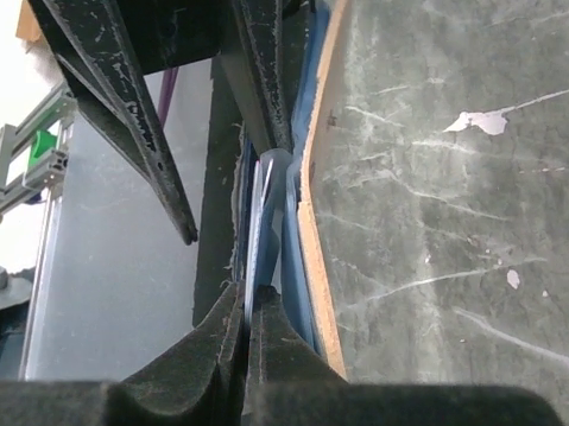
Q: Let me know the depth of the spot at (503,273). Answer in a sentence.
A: The distance between the lens and the spot at (503,273) is 24.0 cm.
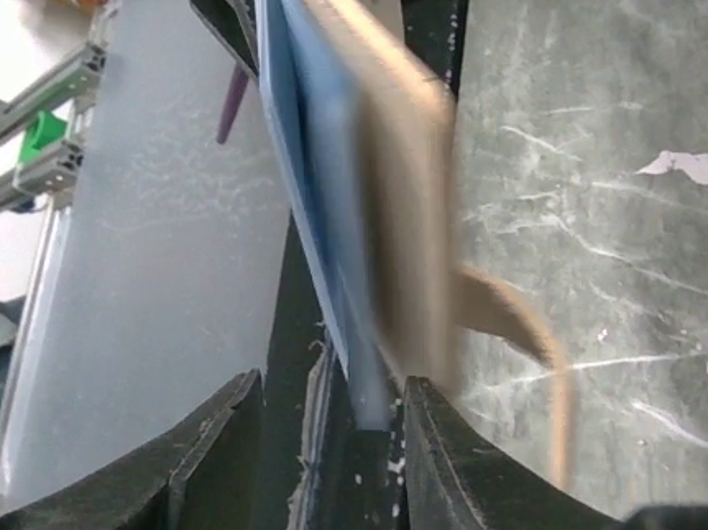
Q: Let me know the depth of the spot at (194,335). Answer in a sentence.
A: The distance between the lens and the spot at (194,335) is 50.7 cm.
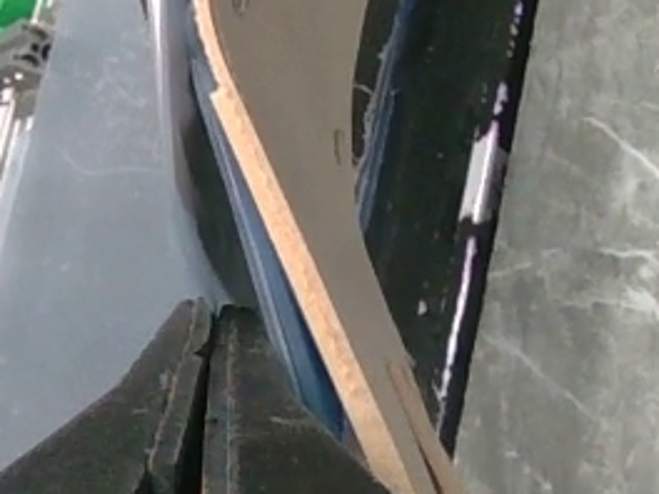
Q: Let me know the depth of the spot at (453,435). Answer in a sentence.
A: The distance between the lens and the spot at (453,435) is 34.4 cm.
